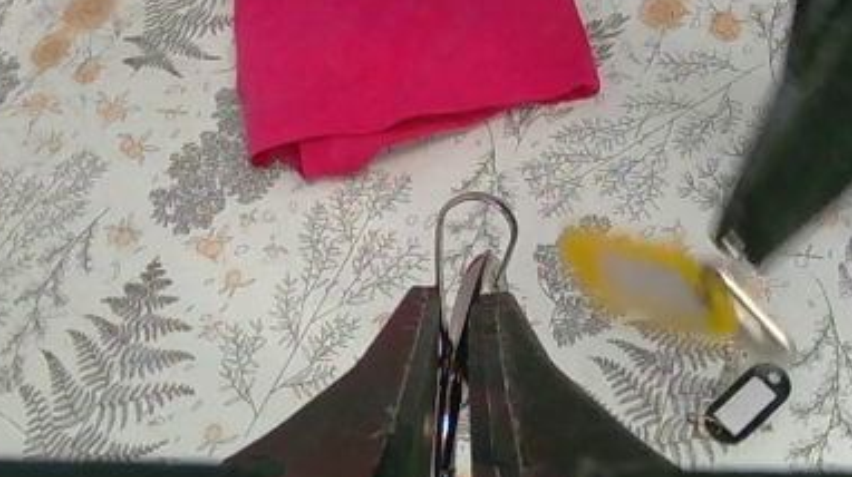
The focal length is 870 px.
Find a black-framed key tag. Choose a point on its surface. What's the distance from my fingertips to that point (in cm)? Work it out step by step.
Where the fingertips would meet: pixel (449, 309), depth ≈ 14.9 cm
Black-framed key tag: pixel (741, 411), depth ≈ 41.6 cm
Forward = object depth − fingertip depth = 41.6 − 14.9 = 26.7 cm
Right of the fingertips ≈ 13.3 cm
Down from the fingertips ≈ 8.2 cm
Total distance = √(forward² + right² + down²) = √(26.7² + 13.3² + 8.2²) = 30.9 cm
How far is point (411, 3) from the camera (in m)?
0.536
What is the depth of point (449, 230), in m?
0.487
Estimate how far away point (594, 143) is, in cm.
49.7
